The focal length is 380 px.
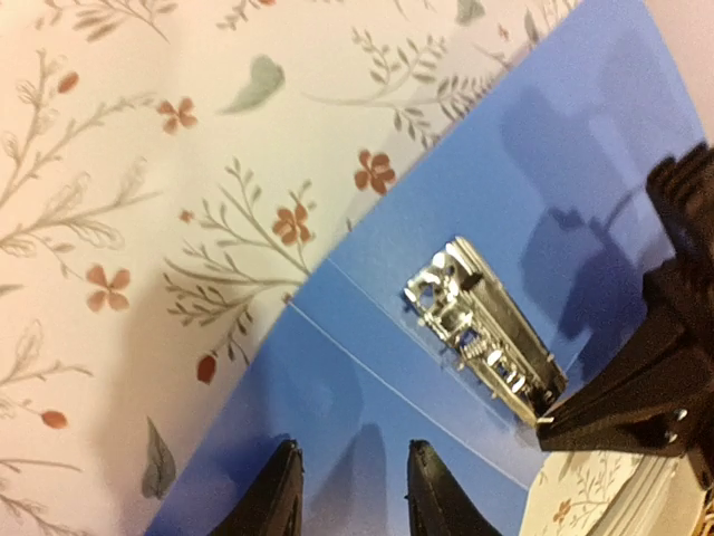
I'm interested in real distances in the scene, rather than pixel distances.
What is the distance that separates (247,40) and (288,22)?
0.02 m

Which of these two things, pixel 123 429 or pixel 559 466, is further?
pixel 559 466

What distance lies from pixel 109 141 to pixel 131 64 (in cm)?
2.7

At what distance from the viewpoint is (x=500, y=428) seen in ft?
0.49

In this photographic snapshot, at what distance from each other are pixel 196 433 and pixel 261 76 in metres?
0.11

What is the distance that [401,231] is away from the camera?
5.22 inches

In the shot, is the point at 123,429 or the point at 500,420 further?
the point at 500,420

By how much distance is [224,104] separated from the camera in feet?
0.35

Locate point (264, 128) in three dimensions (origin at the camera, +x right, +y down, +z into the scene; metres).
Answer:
(-0.028, -0.042, 0.113)

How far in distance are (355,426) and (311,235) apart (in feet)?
0.21

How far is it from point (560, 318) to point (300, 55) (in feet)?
0.54

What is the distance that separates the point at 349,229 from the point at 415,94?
6.5 cm

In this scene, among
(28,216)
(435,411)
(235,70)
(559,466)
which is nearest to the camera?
(28,216)

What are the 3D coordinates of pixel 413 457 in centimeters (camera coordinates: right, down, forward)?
(1.5, 4.9, 8.7)

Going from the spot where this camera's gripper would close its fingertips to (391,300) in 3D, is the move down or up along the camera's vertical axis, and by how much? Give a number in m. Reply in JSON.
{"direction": "up", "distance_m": 0.040}

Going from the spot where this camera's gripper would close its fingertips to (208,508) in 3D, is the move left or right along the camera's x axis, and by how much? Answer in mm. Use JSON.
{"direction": "left", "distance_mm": 45}

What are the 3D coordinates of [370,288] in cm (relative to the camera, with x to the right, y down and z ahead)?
(0.6, 0.9, 12.6)

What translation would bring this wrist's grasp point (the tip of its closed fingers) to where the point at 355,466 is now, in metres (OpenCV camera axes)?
(0.000, 0.017, 0.025)

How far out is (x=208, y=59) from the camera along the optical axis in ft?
0.34

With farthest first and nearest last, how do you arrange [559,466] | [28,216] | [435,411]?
1. [559,466]
2. [435,411]
3. [28,216]

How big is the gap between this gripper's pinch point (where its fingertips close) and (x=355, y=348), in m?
0.04

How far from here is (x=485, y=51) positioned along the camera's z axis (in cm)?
16.7

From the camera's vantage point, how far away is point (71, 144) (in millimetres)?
86

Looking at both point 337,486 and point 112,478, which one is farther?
point 337,486

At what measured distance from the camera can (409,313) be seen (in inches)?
5.16

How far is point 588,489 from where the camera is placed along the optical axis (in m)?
0.19

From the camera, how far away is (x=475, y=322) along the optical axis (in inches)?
5.45
